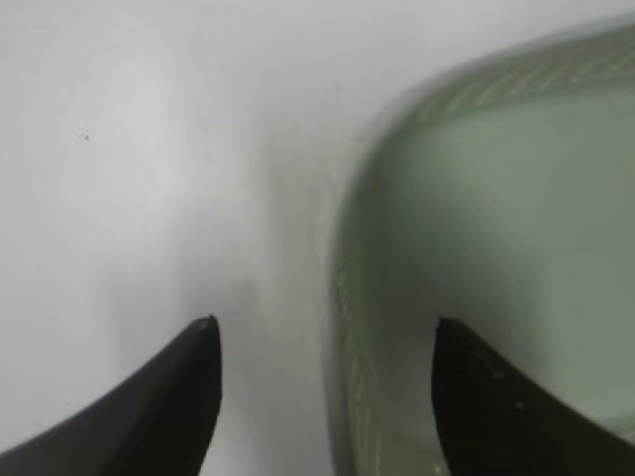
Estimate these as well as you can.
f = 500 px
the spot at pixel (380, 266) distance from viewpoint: 15.8 cm
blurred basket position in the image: (499, 217)
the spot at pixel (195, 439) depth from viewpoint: 10.1 cm
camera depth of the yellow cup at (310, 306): not in view
